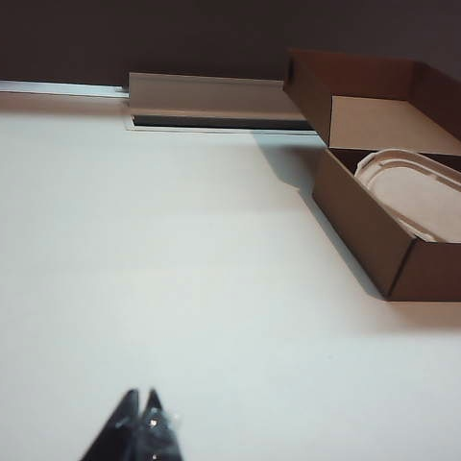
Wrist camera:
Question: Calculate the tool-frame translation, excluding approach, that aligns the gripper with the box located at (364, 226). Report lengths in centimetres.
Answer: right 17.7, then down 11.7

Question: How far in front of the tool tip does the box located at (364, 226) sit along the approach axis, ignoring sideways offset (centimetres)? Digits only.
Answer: 30.3

